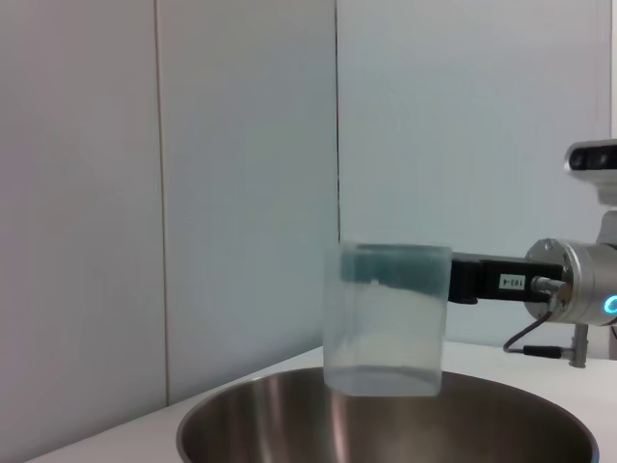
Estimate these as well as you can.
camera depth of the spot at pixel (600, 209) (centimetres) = 76.2
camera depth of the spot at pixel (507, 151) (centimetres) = 81.7
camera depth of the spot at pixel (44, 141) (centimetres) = 51.1
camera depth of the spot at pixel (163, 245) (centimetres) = 62.9
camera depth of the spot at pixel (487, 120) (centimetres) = 82.8
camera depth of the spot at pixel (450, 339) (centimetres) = 87.6
